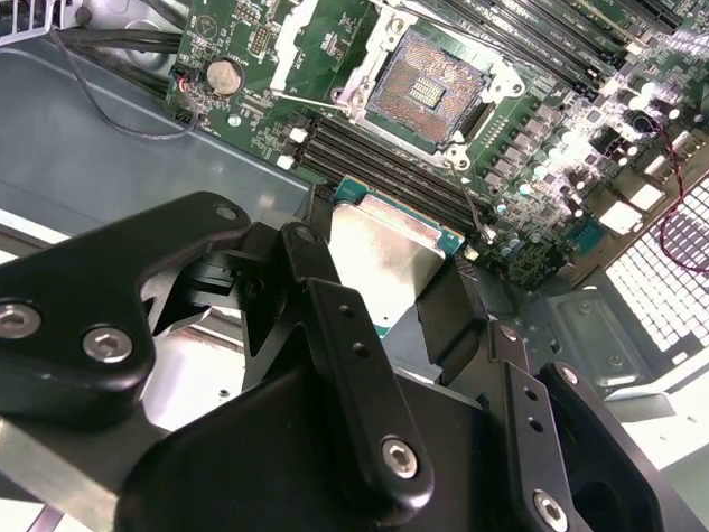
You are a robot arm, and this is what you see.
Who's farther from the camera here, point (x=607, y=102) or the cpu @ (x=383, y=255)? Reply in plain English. In terms of distance to the camera, between point (x=607, y=102) and the cpu @ (x=383, y=255) the larger belongs to point (x=607, y=102).
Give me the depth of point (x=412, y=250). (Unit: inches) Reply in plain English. In this image, the depth of point (x=412, y=250) is roughly 6.0 inches.
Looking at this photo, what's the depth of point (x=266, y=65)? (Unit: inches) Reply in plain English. Relative to the camera, point (x=266, y=65) sits at a depth of 10.5 inches.
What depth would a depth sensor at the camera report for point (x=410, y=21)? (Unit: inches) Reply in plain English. From the lens, point (x=410, y=21) is about 9.7 inches away.
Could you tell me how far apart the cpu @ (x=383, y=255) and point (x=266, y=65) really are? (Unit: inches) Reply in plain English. The 3D distance between the cpu @ (x=383, y=255) and point (x=266, y=65) comes to 6.9 inches.
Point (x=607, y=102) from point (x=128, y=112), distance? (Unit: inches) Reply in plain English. From point (x=607, y=102) to point (x=128, y=112) it is 11.6 inches.
